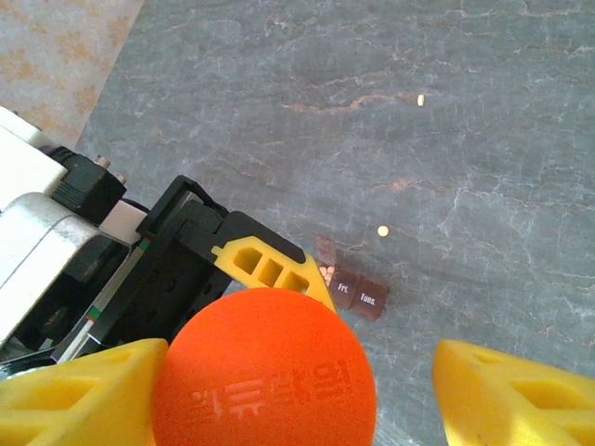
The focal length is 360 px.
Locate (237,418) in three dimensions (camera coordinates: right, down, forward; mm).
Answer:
(-13, 41, 75)

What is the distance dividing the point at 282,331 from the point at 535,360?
0.34 metres

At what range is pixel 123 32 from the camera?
2.242 ft

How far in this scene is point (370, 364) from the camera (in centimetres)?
38.1

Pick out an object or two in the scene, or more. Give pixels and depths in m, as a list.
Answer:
- cap [265,367]: 0.078 m
- containers [351,283]: 0.379 m

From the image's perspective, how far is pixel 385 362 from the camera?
37.5 centimetres

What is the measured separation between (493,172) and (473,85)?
95 millimetres

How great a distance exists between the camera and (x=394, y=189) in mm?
396

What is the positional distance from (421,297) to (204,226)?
279 mm

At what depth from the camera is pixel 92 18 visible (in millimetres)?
633

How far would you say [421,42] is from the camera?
406mm

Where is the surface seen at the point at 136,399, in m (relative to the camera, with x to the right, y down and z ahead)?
(-0.034, 0.037, 0.075)

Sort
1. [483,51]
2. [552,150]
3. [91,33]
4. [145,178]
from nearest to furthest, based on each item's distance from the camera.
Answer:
[552,150] → [483,51] → [145,178] → [91,33]

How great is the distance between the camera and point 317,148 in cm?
44.2

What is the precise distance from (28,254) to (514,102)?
1.337 ft

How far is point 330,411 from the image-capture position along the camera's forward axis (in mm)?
76

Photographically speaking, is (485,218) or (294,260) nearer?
(294,260)

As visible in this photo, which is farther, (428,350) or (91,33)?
(91,33)
